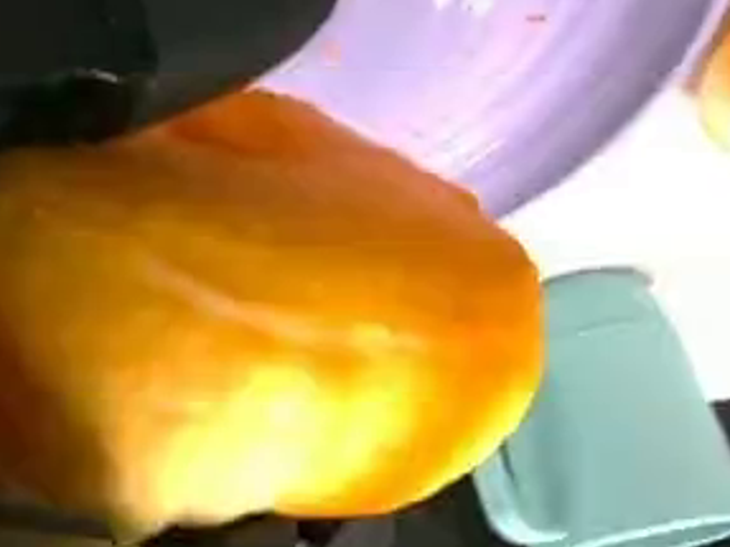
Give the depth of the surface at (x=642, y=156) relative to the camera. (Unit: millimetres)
311
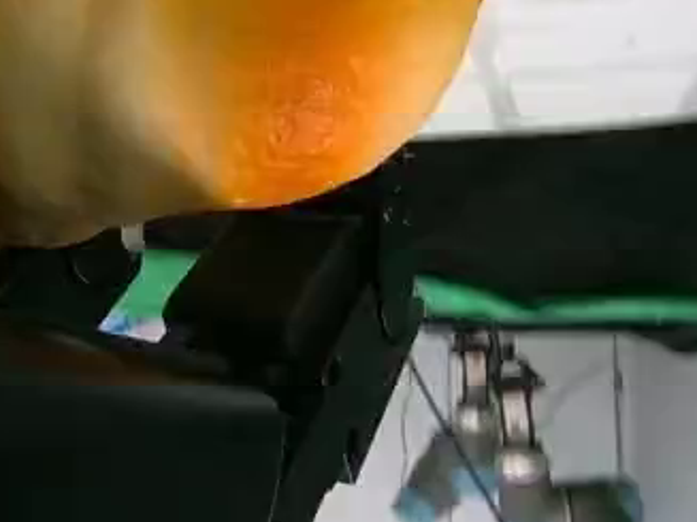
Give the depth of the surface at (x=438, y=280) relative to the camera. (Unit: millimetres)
787
